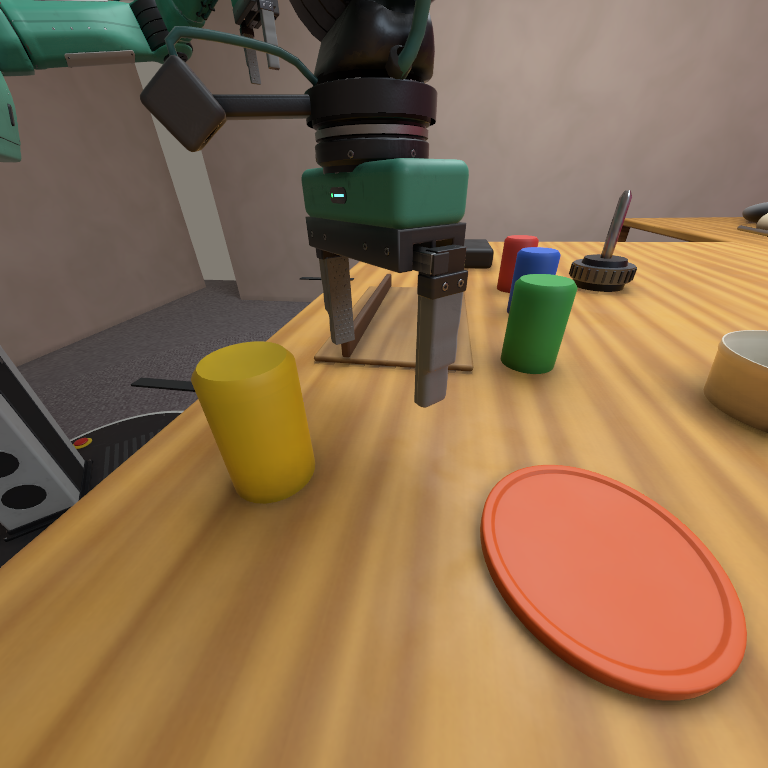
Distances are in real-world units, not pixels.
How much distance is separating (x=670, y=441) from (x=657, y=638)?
164 millimetres

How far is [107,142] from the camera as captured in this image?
2.410 metres

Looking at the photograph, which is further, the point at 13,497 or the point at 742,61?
the point at 742,61

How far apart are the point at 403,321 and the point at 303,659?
378 millimetres

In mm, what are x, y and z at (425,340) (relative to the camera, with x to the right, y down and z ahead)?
(23, -25, 178)

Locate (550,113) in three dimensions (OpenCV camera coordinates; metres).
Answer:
(1.055, -1.714, 2.001)

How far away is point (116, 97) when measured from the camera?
2450 millimetres

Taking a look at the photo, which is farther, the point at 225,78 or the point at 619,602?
the point at 225,78

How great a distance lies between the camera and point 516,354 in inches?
13.01

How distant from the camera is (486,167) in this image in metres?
2.203

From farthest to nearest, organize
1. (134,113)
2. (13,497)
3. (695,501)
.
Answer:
(134,113)
(13,497)
(695,501)

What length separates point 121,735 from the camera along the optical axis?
0.118 m

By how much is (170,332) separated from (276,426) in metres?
2.761

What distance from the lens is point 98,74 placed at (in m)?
2.316

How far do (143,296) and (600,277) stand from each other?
3413 mm

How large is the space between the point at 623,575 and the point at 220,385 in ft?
0.721

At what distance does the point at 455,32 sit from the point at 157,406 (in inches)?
107.37

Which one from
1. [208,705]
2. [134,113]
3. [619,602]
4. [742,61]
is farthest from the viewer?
[134,113]

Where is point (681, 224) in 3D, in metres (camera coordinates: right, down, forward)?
(1.276, -0.684, 1.355)

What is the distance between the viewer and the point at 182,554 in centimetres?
17.6

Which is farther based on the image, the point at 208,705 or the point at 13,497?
the point at 13,497

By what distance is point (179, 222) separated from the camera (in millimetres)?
3111

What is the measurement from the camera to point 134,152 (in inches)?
103.15
